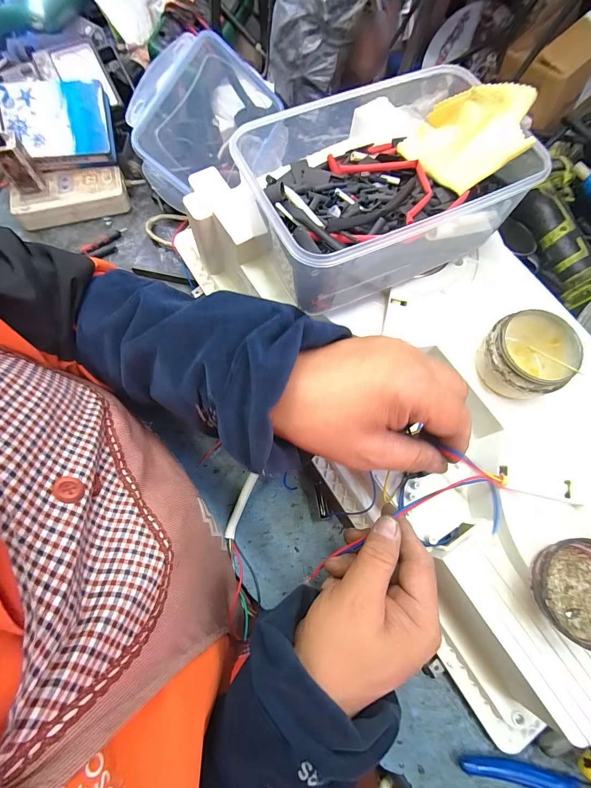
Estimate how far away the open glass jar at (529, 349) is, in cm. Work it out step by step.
Opposite edges: (475, 355), (583, 355)
Real span: about 8.1 cm
Span in the image = 583 - 475 = 108 px
Focal length: about 320 px
Depth = focal length * real span / span in the image = 320 * 8.1 / 108 = 24.0 cm
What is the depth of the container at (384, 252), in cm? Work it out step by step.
Opposite edges: (278, 256), (548, 152)
Real span: about 23.0 cm
Span in the image = sqrt((548 - 278)^2 + (256 - 152)^2) = 289 px
Depth = focal length * real span / span in the image = 320 * 23.0 / 289 = 25.5 cm
